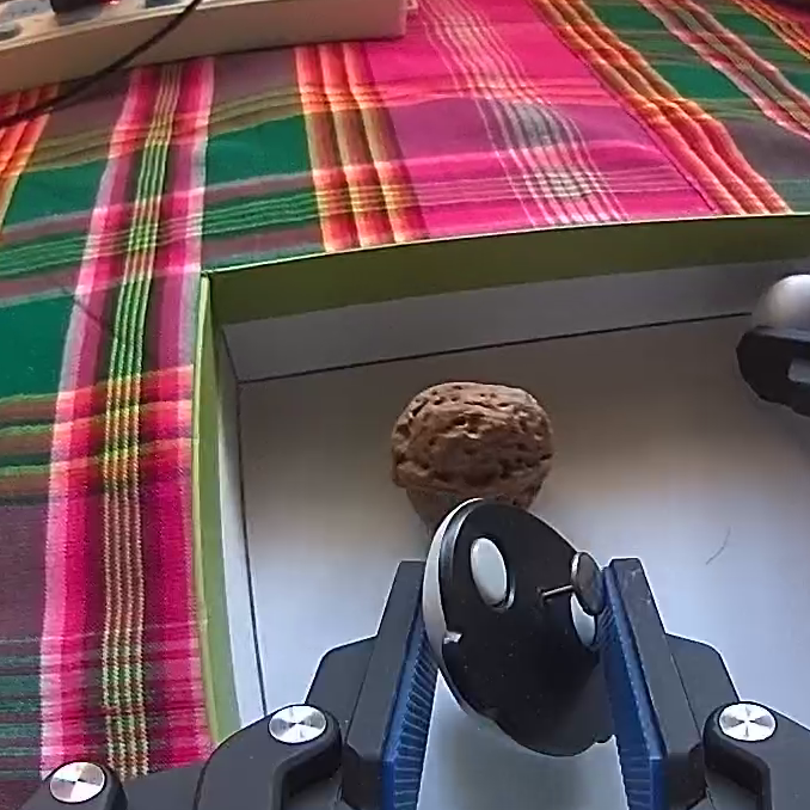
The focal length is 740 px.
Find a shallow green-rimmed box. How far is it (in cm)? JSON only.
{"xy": [576, 252], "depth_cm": 16.6}
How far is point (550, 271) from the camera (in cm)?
16.7
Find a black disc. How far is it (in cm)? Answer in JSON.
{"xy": [516, 636], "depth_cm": 10.3}
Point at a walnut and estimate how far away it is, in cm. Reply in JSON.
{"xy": [472, 445], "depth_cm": 13.2}
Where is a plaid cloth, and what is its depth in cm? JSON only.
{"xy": [455, 121], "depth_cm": 25.2}
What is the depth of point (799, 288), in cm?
16.7
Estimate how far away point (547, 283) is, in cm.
17.0
